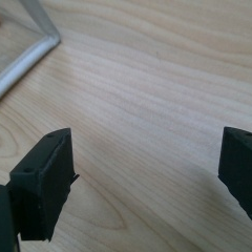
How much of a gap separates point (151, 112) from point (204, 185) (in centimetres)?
4.9

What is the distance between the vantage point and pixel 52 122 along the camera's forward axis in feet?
0.464

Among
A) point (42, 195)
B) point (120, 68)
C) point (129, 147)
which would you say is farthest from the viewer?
point (120, 68)

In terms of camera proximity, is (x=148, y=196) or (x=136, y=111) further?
(x=136, y=111)

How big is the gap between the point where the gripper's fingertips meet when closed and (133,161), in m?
0.018

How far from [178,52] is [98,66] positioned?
0.181 feet

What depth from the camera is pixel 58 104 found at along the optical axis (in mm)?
147

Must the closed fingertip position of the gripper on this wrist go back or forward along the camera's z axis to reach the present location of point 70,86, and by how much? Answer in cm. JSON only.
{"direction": "forward", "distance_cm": 3.9}

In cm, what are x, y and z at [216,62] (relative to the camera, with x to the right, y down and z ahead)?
(5.8, -4.0, 14.4)

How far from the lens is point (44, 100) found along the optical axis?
150 mm

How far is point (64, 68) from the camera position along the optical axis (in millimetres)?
159

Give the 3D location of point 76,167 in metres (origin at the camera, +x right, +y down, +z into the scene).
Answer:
(-0.028, 0.023, 0.127)

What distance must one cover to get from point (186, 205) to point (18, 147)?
0.101 meters

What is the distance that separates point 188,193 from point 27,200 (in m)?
0.077

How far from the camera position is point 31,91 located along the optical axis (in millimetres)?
154

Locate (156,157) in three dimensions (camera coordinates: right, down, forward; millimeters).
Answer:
(16, 17, 123)

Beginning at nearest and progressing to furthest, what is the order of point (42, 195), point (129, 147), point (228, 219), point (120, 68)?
point (42, 195) → point (228, 219) → point (129, 147) → point (120, 68)

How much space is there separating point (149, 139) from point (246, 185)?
2.33 inches

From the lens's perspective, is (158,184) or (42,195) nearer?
(42,195)

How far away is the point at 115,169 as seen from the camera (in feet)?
0.404

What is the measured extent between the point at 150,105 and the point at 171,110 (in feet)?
0.042

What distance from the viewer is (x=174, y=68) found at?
0.146 metres

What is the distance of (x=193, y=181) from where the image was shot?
115 mm

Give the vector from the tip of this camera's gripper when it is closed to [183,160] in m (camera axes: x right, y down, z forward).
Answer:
(0.021, 0.011, 0.008)

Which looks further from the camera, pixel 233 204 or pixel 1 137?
pixel 1 137

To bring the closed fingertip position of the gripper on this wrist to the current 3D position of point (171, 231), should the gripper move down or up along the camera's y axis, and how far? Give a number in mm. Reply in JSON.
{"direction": "down", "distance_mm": 43}

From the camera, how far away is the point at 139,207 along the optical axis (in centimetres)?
11.3
